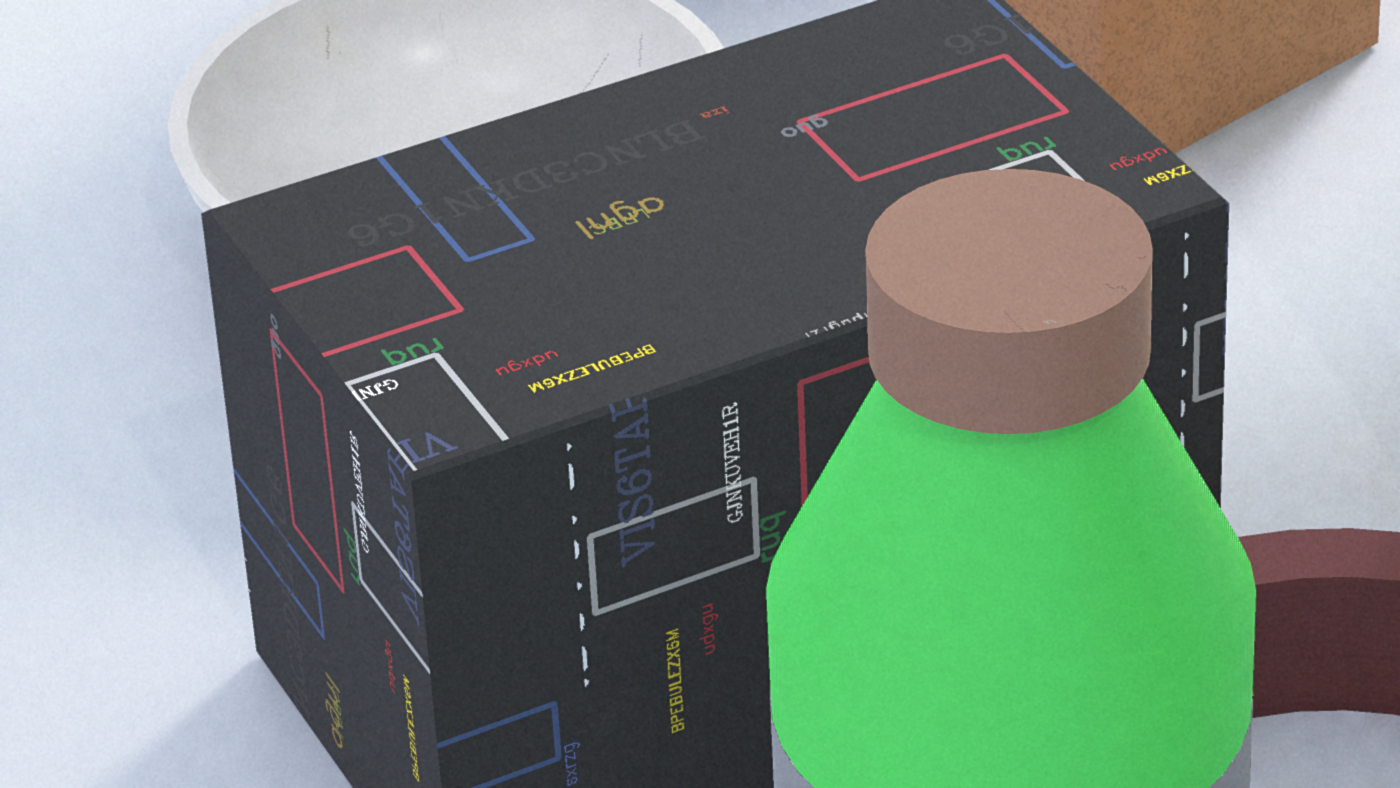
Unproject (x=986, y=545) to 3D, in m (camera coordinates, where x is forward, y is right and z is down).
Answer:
(0.504, 0.030, 0.016)

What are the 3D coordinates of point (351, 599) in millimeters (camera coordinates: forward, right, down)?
(637, -46, 27)

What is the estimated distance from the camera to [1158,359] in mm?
646

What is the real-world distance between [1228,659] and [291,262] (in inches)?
6.56

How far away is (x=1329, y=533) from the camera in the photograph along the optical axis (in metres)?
0.665

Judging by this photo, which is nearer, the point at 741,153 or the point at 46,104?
the point at 741,153

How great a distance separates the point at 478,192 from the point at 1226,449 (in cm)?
13.7

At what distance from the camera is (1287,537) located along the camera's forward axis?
66.4 cm

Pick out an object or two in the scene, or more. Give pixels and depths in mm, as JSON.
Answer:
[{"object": "bottle", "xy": [1010, 524], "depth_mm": 503}]

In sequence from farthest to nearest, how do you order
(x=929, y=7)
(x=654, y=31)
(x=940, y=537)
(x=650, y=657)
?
(x=654, y=31) → (x=929, y=7) → (x=650, y=657) → (x=940, y=537)

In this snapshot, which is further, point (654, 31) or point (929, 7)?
point (654, 31)

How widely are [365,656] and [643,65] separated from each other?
0.174m

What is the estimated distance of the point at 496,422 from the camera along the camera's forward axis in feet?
1.979

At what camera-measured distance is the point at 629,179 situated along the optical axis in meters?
0.646

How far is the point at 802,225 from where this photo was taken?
63.5 centimetres

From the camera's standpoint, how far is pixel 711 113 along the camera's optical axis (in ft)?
2.159

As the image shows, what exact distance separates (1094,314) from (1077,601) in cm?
3.3

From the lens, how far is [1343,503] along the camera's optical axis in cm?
70.9
